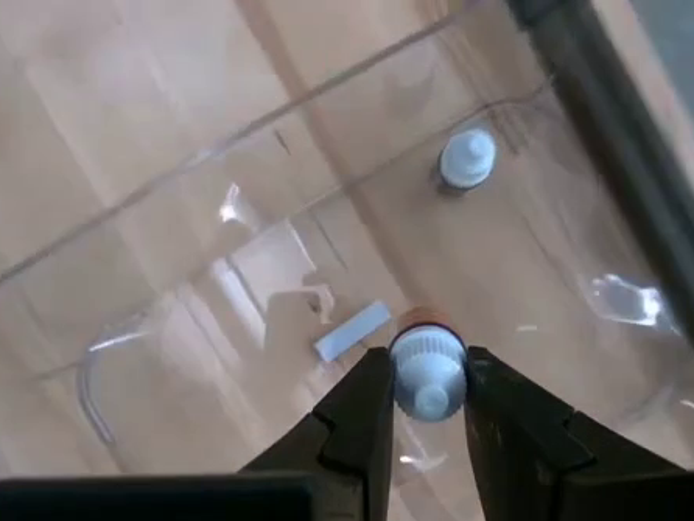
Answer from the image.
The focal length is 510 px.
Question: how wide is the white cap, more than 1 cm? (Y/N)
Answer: Y

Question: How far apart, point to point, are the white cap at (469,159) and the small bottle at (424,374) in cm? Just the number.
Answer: 8.6

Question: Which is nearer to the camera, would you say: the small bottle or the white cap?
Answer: small bottle

